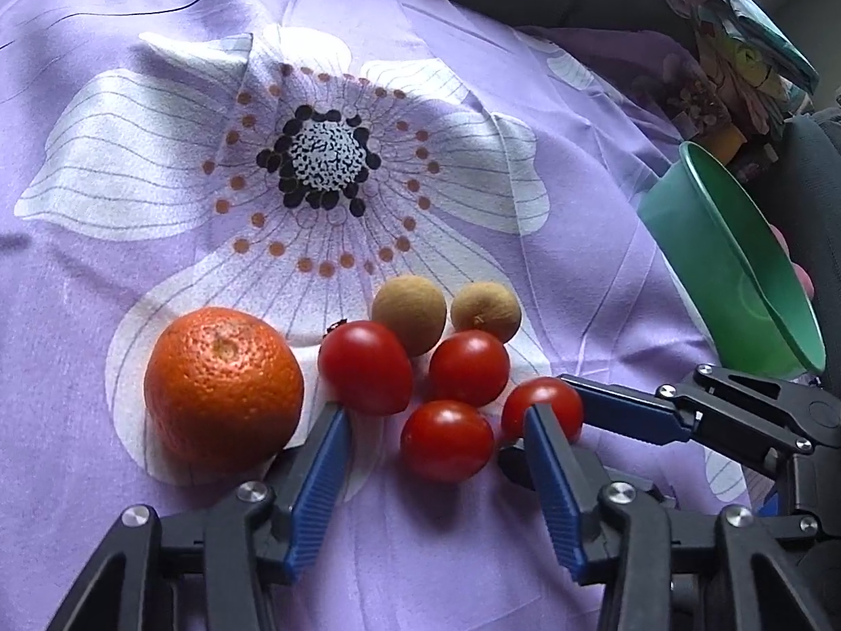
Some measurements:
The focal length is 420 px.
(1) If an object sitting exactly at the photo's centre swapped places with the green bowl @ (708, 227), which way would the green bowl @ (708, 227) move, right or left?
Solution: Left
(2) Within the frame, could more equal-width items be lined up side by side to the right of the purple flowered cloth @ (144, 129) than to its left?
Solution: Yes
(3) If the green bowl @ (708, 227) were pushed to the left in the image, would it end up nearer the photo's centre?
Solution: Yes
